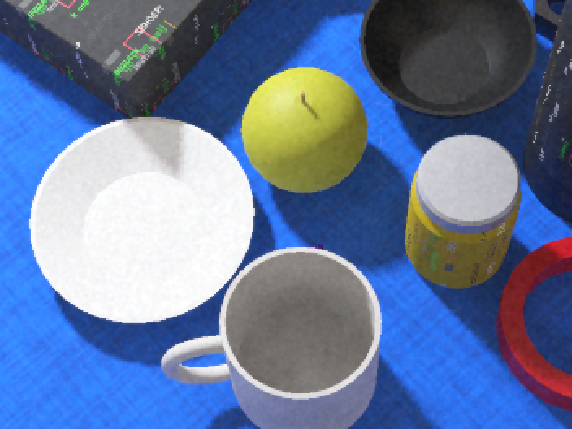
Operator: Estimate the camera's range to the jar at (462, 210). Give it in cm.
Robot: 72.7 cm.
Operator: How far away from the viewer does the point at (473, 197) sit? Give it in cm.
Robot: 73.0 cm.
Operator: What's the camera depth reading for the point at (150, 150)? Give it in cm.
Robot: 84.3 cm.
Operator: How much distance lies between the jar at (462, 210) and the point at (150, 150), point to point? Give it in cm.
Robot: 22.0 cm.
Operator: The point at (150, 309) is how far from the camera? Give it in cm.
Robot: 79.1 cm.
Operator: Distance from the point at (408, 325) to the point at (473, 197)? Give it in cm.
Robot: 10.8 cm.
